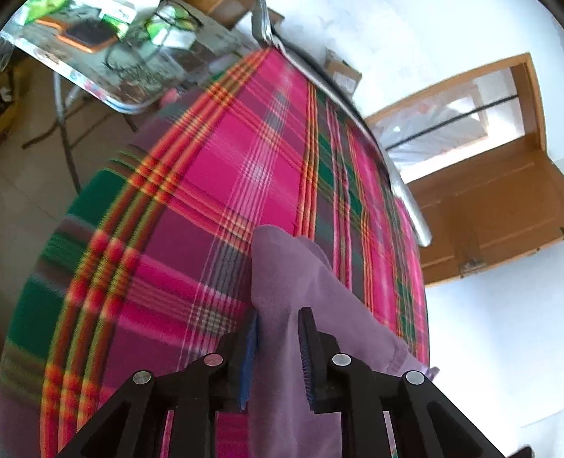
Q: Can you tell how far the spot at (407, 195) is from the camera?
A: Maybe 67.9cm.
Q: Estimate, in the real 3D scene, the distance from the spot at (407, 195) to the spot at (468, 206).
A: Around 108.1cm.
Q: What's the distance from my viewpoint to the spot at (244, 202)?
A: Depth: 18.6cm.
